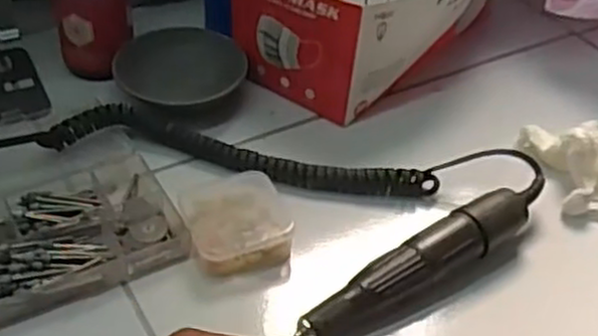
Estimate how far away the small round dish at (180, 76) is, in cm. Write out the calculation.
Opposite edges: (112, 70), (247, 70)
True span ≈ 9.4 cm
Span in pixels = 247 - 112 = 135 px
Focal length ≈ 760 px
Distance from the camera = focal length × true span / span in pixels = 760 × 9.4 / 135 = 52.9 cm
